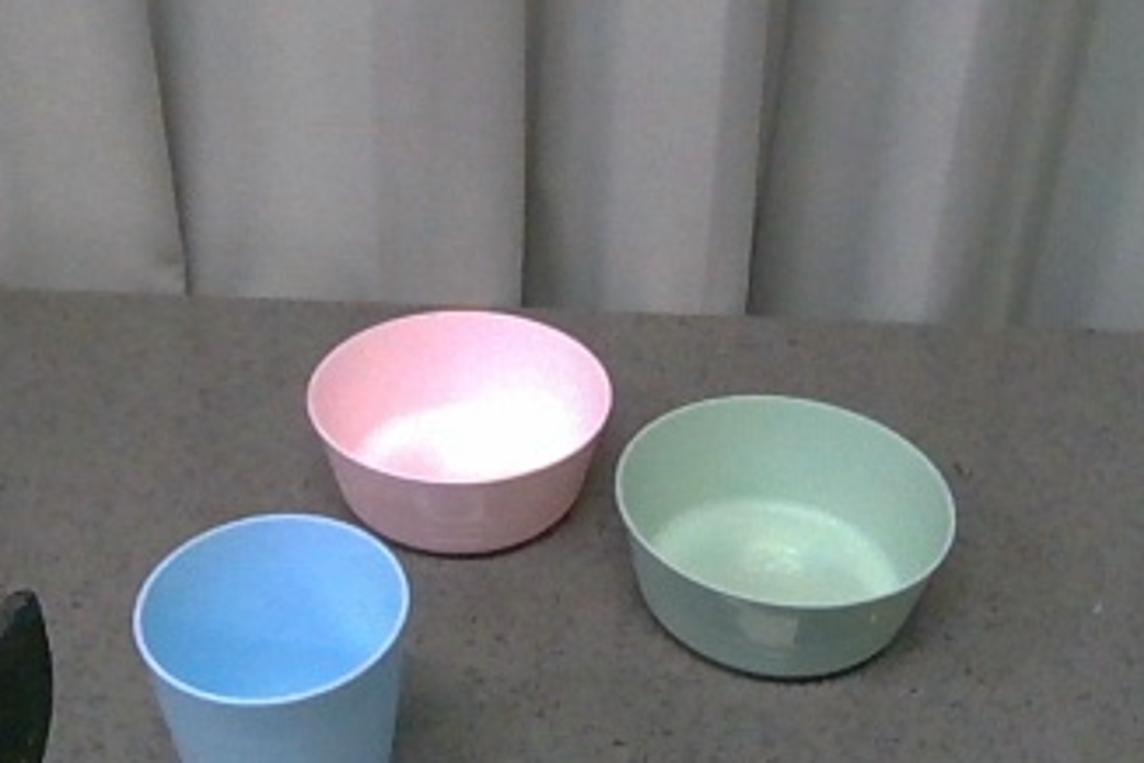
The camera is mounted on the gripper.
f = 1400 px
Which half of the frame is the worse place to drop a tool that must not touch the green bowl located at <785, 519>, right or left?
right

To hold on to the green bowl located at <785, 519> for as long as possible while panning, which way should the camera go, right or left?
right

